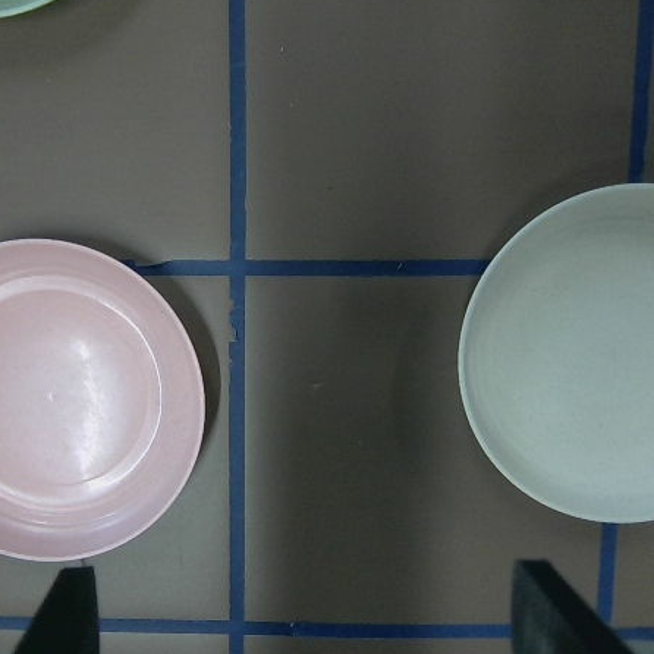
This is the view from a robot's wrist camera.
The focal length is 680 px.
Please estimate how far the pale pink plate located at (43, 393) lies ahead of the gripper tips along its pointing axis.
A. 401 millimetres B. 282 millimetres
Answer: B. 282 millimetres
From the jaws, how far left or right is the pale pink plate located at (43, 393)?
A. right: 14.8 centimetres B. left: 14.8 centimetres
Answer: B. left: 14.8 centimetres
